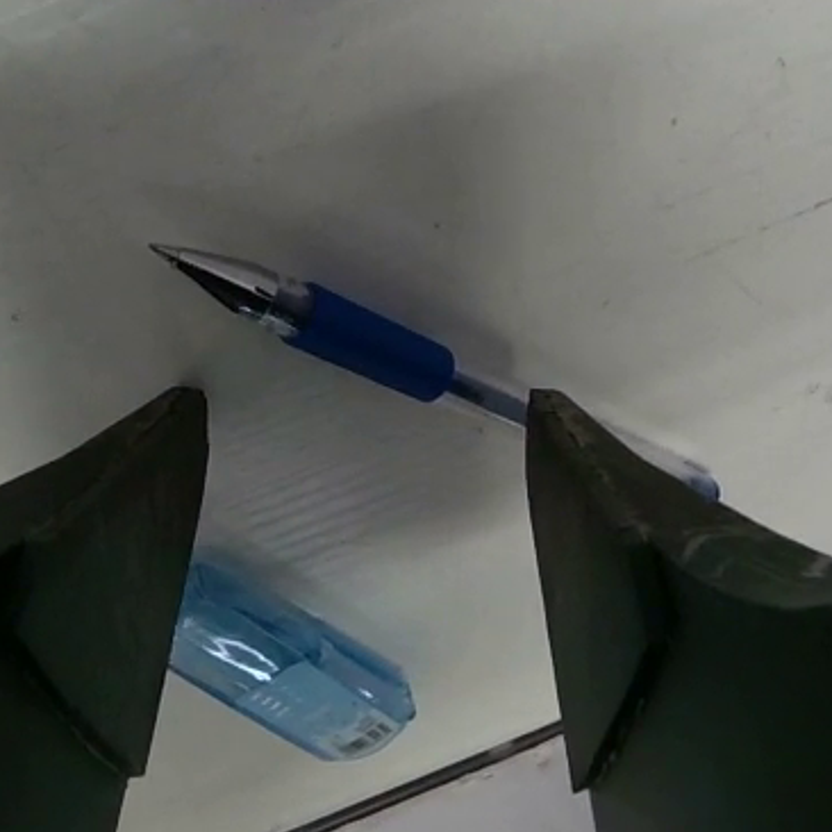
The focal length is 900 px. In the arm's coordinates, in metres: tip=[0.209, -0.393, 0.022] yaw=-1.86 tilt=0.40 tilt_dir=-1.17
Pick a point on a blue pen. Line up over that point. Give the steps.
Blue pen: at (308, 314)
Spot straight below the gripper: (350, 379)
Offset right in the picture ≈ -0.007 m
Offset up in the picture ≈ 0.019 m
Picture right, in the arm's axes = (cos(yaw), sin(yaw)) = (cos(-1.86), sin(-1.86)) = (-0.285, -0.958)
Picture up, in the arm's axes = (-sin(yaw), cos(yaw)) = (0.958, -0.285)
Move = offset right × picture right + offset up × picture up = -0.007 × (-0.285, -0.958) + 0.019 × (0.958, -0.285) = (0.020, 0.001) m
New position = tip + move = (0.209, -0.393) + (0.020, 0.001) = (0.229, -0.392) m
Length of the move = √(0.020² + 0.001²) = 0.02002 m
Already lined up (within 0.02 m)? 0.02002 ≥ 0.02, so no
